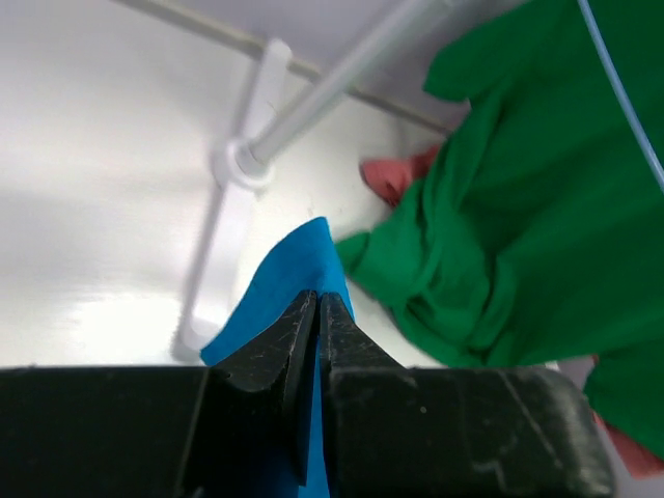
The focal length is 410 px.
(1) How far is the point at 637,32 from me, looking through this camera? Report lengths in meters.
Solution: Depth: 0.39m.
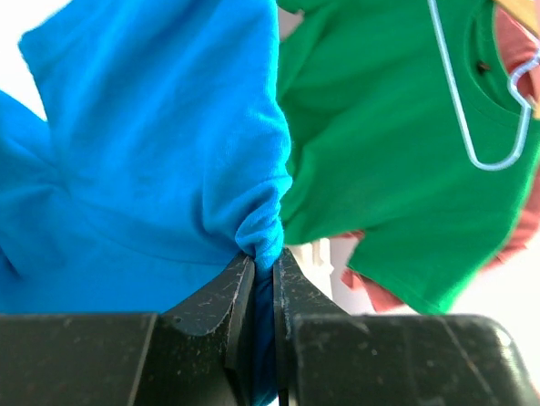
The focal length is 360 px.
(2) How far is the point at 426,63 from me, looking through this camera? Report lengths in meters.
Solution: Depth: 0.47m.
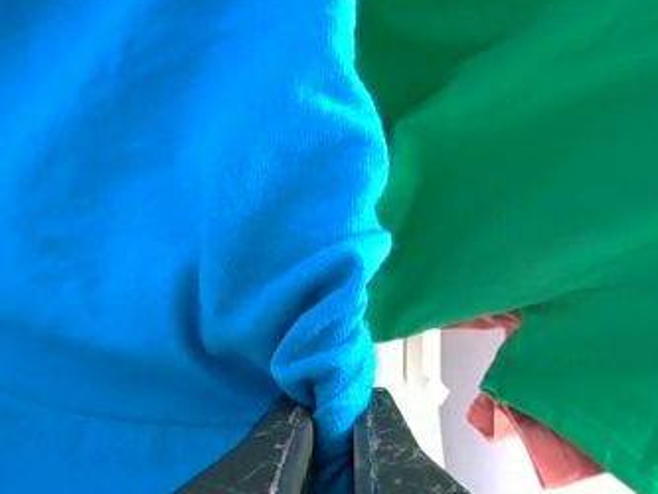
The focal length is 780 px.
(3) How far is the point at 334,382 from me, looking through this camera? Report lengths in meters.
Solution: Depth: 0.12m.
